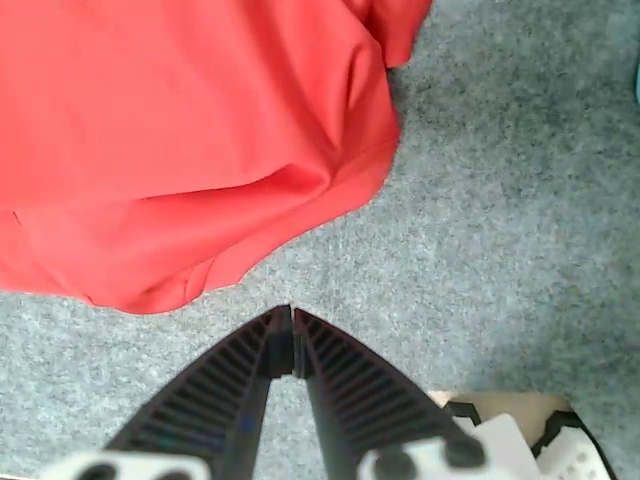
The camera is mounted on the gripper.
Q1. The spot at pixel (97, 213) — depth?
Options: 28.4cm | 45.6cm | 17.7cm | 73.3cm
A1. 17.7cm

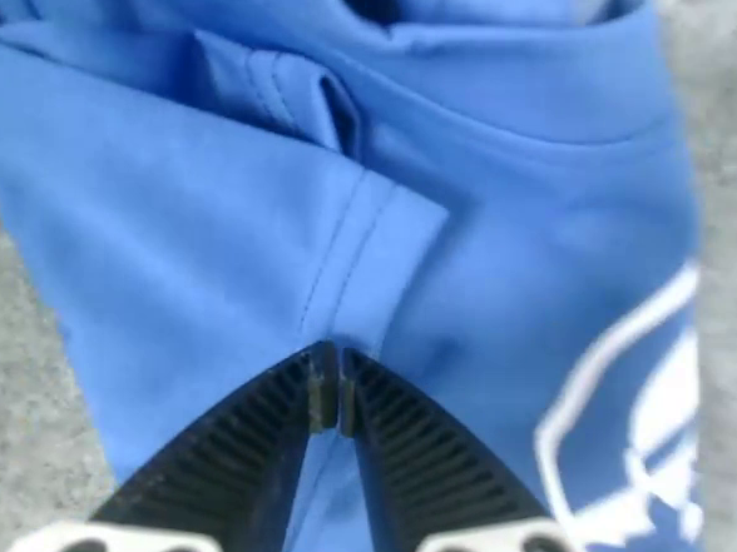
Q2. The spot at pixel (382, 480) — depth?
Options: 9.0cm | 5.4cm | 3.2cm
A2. 9.0cm

